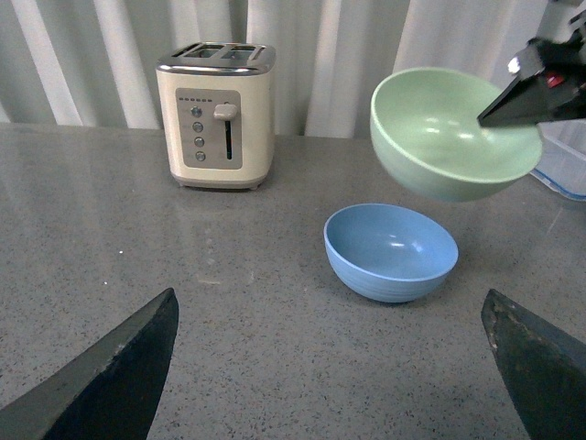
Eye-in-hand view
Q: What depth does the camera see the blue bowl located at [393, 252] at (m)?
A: ~0.415 m.
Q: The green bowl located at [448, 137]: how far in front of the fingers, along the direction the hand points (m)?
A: ~0.292 m.
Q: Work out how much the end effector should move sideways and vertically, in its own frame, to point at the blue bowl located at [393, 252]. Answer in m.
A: 0.106 m to the right, 0.165 m down.
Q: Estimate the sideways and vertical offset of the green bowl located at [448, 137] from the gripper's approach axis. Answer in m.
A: 0.152 m to the right, 0.040 m down.
